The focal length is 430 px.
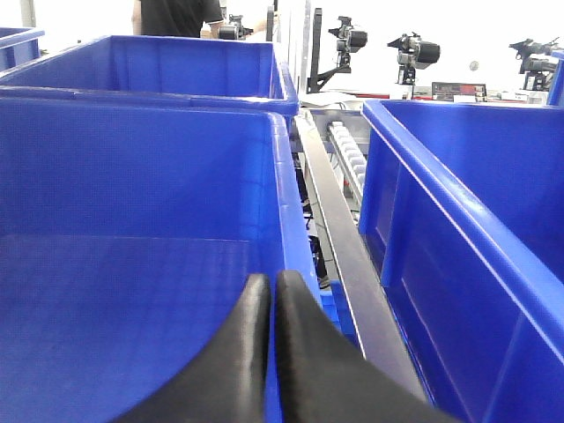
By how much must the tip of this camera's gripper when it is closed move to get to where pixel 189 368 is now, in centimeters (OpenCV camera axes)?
(-1.4, 0.0, -4.7)

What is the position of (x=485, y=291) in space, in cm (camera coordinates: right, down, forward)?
(13.3, 6.1, 27.0)

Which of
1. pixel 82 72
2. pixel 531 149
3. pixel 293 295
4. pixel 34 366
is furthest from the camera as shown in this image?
pixel 82 72

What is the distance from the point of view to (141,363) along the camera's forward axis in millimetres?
341

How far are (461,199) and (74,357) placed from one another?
12.17 inches

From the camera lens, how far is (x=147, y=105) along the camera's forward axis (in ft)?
1.47

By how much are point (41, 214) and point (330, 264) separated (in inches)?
12.81

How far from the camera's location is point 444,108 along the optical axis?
493 mm

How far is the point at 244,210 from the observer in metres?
0.49

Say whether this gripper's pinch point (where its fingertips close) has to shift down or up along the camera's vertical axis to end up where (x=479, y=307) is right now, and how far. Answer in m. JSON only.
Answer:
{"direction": "down", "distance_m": 0.043}

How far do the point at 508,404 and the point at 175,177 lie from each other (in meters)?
0.36

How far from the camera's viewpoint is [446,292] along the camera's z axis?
0.32 metres

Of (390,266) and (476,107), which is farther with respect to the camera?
(476,107)

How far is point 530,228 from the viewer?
0.57 metres

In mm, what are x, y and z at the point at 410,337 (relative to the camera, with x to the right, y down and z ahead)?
(123, 128, 383)

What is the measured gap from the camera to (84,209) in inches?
19.12

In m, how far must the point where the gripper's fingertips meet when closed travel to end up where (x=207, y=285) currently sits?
0.32

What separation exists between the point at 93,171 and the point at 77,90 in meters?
0.09

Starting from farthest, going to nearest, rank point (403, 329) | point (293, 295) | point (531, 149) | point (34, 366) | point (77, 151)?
1. point (531, 149)
2. point (77, 151)
3. point (403, 329)
4. point (34, 366)
5. point (293, 295)

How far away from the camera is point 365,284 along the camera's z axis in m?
0.43

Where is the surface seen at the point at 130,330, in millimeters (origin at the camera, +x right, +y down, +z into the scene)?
(-119, 118, 374)

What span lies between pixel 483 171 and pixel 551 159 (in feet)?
0.27

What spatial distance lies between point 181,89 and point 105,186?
1.415ft

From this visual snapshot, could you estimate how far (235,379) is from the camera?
6.9cm

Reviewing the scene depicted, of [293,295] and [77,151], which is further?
[77,151]

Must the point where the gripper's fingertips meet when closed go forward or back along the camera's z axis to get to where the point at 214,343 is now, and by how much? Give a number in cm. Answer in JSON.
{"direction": "back", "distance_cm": 3.8}
